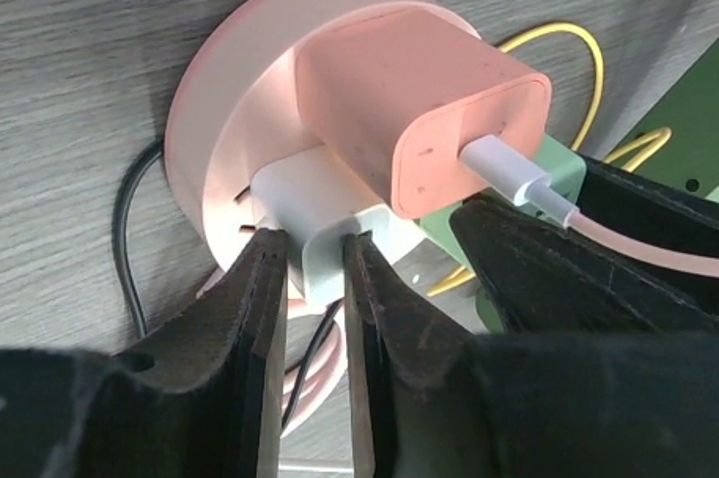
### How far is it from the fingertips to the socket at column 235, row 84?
42 mm.

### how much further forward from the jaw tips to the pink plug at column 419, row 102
5 mm.

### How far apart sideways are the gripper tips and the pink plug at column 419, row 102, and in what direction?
21 mm to the right.

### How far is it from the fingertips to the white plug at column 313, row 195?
11 mm.

